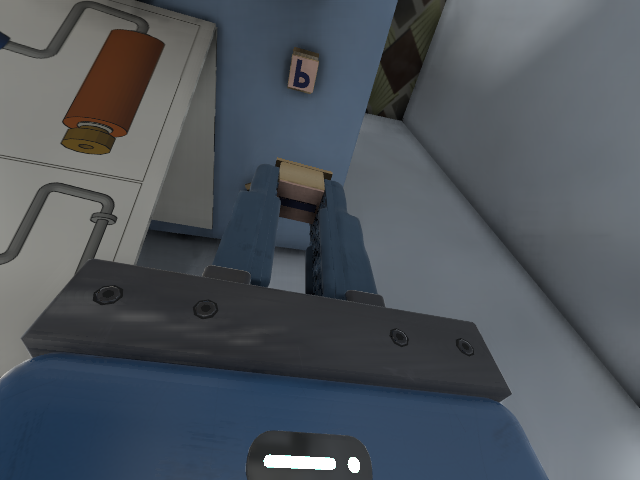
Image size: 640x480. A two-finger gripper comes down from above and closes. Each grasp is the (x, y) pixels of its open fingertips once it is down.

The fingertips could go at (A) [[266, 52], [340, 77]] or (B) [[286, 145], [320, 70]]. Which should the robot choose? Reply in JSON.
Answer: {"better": "A", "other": "finger_hits_object"}

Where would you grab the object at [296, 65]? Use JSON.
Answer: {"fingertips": [[276, 63], [328, 76]]}

